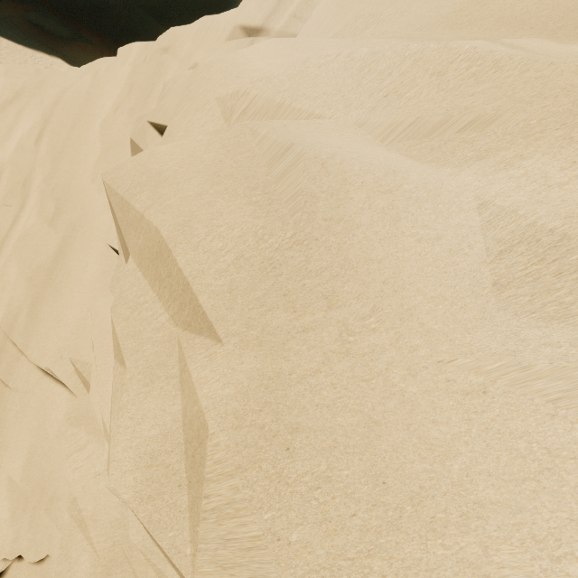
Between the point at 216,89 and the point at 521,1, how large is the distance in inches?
120

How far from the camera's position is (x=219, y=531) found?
44.4 inches

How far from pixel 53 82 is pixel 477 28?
15567mm

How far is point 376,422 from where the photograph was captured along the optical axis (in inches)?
40.9

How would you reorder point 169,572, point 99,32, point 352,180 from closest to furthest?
point 352,180, point 169,572, point 99,32

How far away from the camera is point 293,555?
957mm

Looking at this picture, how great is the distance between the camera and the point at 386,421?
3.40 feet

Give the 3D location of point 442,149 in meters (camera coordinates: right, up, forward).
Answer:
(0.89, 0.81, 1.67)

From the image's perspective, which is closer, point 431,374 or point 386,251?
point 431,374

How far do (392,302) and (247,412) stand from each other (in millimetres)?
761

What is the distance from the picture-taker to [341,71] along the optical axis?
92.0 inches

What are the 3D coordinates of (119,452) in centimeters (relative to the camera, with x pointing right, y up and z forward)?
(-92, -89, 157)

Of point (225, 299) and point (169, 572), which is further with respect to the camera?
point (169, 572)

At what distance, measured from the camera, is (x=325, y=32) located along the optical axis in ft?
14.0

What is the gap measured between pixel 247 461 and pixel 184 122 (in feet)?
11.6

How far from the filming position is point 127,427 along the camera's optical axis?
1.62 m

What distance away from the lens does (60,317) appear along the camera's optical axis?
588 cm

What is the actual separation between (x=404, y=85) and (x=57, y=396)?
812 centimetres

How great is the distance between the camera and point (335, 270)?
4.39 feet

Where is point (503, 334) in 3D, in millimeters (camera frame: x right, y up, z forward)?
(825, -175, 1111)

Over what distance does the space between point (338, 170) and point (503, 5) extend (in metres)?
3.06

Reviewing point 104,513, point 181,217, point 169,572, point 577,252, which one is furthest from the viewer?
point 104,513

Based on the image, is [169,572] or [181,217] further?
[169,572]
